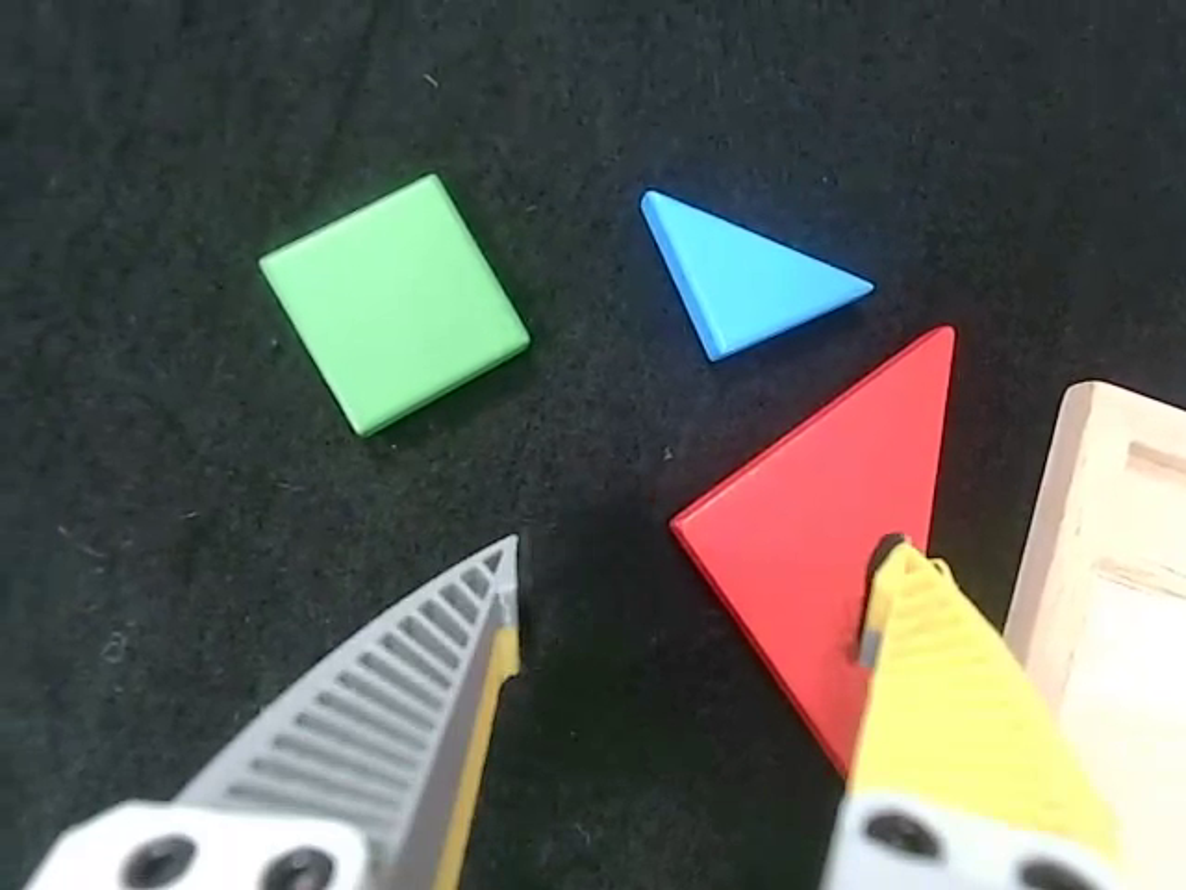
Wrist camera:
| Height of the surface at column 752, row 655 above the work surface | 0 centimetres |
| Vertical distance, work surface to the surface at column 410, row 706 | 6 centimetres |
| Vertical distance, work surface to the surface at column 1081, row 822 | 9 centimetres |
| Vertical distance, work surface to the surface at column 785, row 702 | 0 centimetres |
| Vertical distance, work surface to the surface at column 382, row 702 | 6 centimetres |
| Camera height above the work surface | 16 centimetres |
